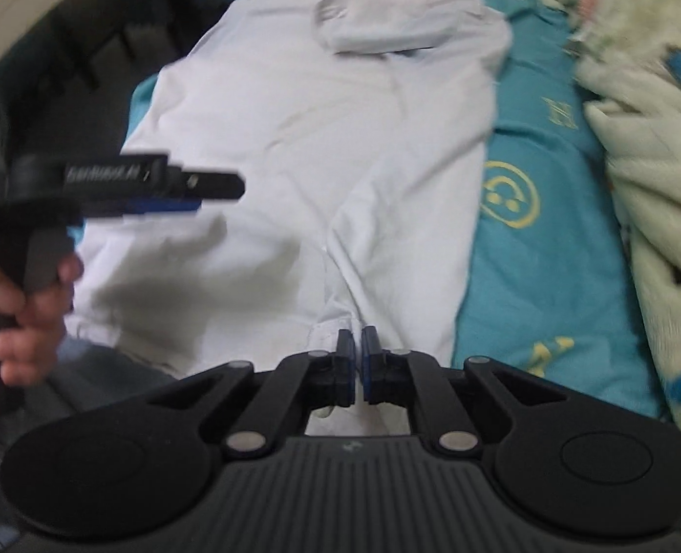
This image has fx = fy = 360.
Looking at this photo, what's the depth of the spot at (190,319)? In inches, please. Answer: around 11.4 in
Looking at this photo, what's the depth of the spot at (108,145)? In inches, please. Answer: around 40.7 in
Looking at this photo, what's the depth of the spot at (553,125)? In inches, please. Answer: around 14.1 in
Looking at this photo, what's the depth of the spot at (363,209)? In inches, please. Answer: around 11.1 in
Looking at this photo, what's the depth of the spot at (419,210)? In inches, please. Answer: around 11.6 in
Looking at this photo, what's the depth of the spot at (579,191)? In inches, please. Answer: around 13.0 in
